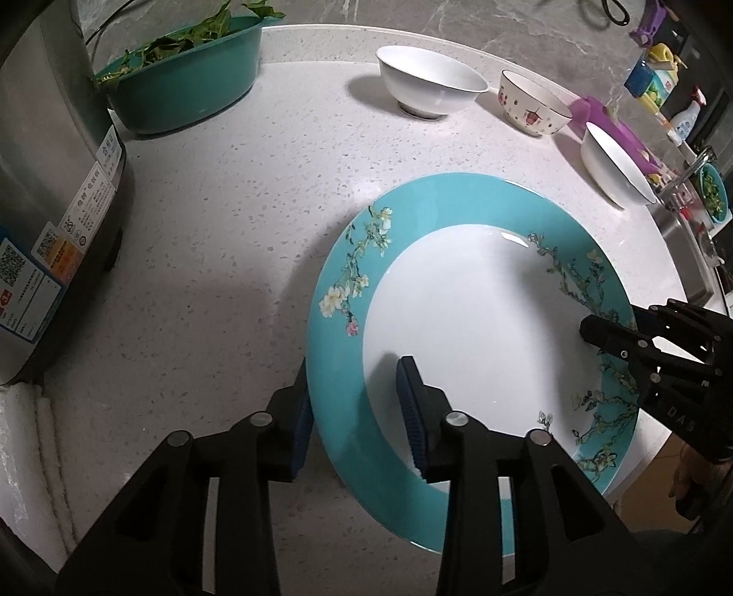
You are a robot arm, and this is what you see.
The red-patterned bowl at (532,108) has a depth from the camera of 29.1cm.
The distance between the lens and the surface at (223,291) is 17.6cm.
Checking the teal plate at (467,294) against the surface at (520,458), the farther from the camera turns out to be the teal plate at (467,294).
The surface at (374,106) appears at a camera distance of 30.1cm.
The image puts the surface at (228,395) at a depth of 14.9cm.
